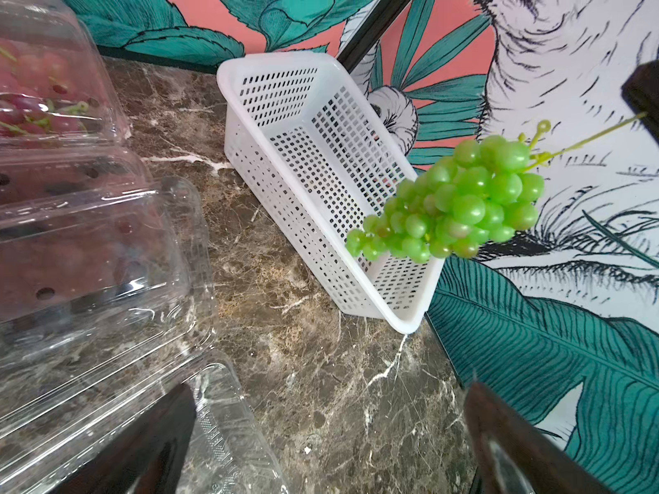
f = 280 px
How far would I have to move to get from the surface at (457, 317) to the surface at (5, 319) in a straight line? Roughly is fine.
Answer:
Approx. 24 inches.
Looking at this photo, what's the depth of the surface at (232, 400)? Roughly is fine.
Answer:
Approx. 11 inches.
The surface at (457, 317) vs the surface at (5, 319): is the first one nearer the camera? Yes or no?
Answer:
No.
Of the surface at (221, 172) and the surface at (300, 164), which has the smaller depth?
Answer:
The surface at (221, 172).
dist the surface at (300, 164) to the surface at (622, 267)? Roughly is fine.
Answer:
Approx. 19 inches.
